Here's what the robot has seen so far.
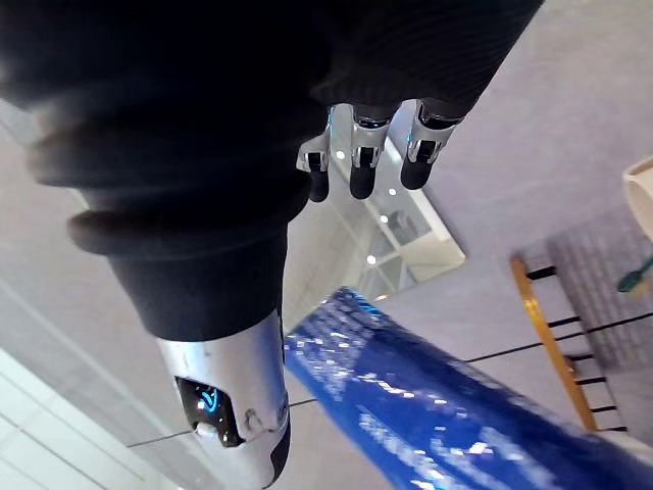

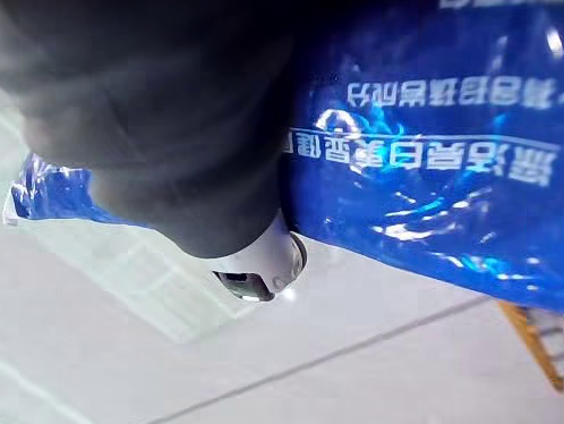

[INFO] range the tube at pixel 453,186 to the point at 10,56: 7.1 cm.
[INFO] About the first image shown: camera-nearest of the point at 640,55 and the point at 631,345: The point at 640,55.
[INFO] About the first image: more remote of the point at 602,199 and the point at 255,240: The point at 602,199.
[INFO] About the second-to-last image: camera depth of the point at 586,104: 34.3 cm.
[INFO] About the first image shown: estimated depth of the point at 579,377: 52.9 cm.
